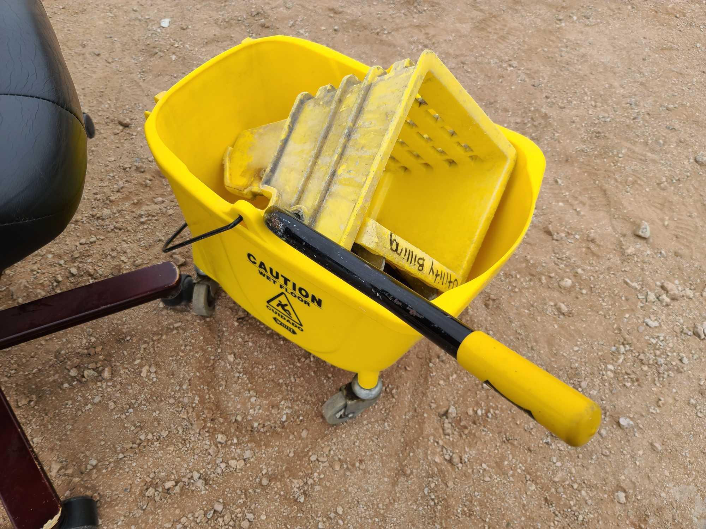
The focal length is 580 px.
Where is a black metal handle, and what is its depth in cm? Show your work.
Position in the image: (370, 280)
Edge pixels: (265, 213), (461, 340)
Span in the image = sqrt((461 - 265)^2 + (340 - 213)^2) = 234 px
Physical span ≈ 20.5 cm
Depth = focal length * physical span / span in the image = 580 * 20.5 / 234 = 50.8 cm
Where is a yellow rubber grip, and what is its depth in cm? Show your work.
Position in the image: (531, 388)
Edge pixels: (463, 342), (594, 432)
Span in the image = sqrt((594 - 463)^2 + (432 - 342)^2) = 159 px
Physical span ≈ 12.1 cm
Depth = focal length * physical span / span in the image = 580 * 12.1 / 159 = 44.1 cm
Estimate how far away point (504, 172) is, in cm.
75.8
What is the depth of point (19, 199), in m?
0.51
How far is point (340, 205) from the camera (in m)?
0.67
